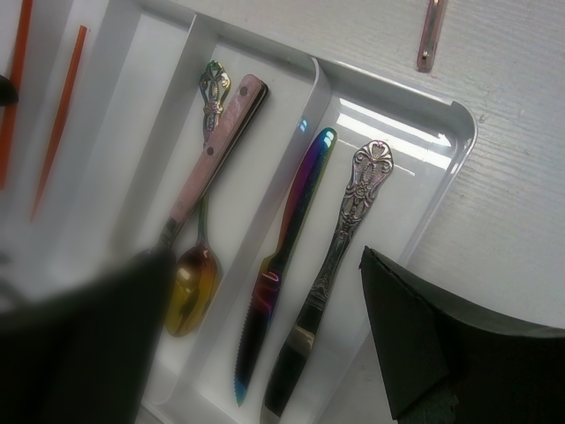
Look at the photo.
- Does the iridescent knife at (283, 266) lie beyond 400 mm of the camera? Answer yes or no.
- No.
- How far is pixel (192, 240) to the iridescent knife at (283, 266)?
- Approximately 77 mm.
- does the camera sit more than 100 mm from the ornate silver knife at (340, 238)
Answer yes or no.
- Yes.
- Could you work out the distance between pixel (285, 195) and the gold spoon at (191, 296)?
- Approximately 97 mm.
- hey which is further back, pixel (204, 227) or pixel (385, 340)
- Pixel (204, 227).
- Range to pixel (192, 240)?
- Approximately 271 mm.
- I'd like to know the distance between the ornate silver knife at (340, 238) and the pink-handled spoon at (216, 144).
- Approximately 106 mm.
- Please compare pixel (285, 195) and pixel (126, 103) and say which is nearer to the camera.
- Pixel (285, 195).
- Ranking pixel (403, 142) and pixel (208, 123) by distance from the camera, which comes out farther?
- Pixel (208, 123).
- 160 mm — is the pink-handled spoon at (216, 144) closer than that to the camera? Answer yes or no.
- No.
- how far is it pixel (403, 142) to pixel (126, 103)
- Approximately 228 mm.
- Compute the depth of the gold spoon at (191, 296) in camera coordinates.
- Approximately 243 mm.
